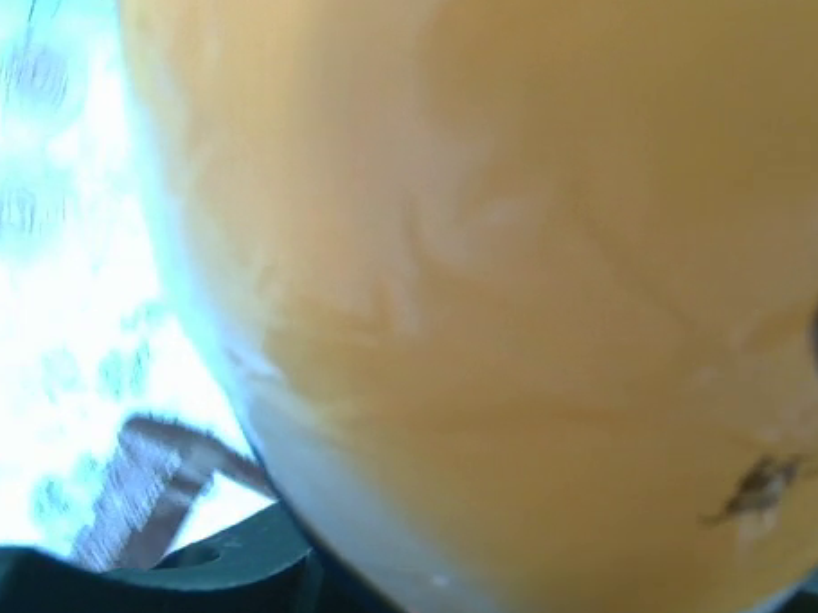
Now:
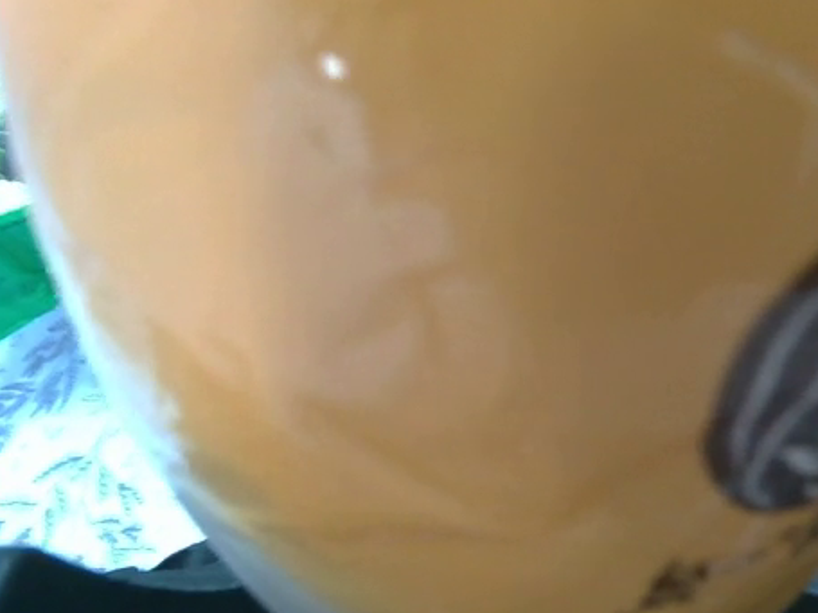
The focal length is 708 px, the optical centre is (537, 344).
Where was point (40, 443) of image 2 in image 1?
out of view
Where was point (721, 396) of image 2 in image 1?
moved
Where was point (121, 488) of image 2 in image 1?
out of view
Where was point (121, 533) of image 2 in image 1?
out of view
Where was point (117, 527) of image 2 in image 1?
out of view
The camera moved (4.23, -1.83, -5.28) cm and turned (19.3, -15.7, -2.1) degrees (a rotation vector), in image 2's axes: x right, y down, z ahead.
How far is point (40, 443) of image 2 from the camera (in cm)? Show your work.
Same point in image 1: out of view, so can't triangulate
Estimated depth ≈ 33.2 cm
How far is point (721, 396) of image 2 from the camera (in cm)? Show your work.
Same point in image 1: it moved, so can't triangulate
Estimated depth ≈ 4.9 cm
